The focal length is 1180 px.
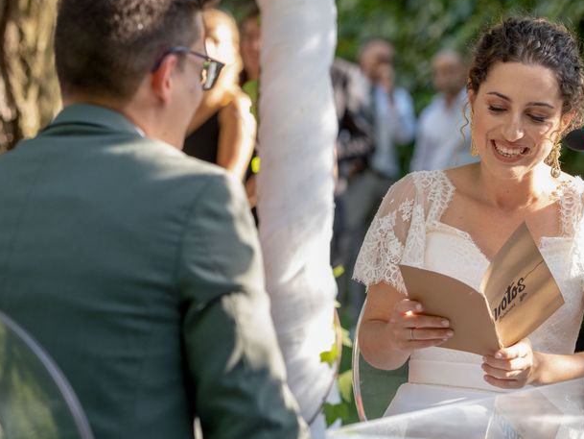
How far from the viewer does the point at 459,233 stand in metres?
3.48

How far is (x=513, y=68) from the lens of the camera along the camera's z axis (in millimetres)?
3308

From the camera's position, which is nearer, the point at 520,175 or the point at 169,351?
the point at 169,351

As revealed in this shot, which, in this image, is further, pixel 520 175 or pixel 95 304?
pixel 520 175

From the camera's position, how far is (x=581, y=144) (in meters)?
3.07

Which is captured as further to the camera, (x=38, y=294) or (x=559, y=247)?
(x=559, y=247)

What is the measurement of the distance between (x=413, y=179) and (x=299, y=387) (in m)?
1.31

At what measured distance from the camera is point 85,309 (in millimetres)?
1818

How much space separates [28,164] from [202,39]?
1.24 ft

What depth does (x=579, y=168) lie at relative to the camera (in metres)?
8.18

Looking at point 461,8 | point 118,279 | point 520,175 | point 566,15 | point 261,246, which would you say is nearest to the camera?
point 118,279

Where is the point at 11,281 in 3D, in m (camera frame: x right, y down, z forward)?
(-0.44, 0.10, 1.86)

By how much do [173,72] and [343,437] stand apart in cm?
78

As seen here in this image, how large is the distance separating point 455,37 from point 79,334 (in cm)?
918

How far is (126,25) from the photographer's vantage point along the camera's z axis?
6.32ft

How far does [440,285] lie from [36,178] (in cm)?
106

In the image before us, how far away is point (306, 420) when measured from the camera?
2.39m

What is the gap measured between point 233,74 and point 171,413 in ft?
11.1

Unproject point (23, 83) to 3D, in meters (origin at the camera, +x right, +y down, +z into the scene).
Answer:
(-1.13, -0.57, 4.96)

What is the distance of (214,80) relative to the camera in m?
2.16

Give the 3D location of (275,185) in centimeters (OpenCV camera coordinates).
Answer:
(-3, -7, 241)

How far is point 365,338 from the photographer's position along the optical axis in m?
3.27

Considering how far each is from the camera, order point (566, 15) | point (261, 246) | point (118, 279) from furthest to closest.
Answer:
1. point (566, 15)
2. point (261, 246)
3. point (118, 279)
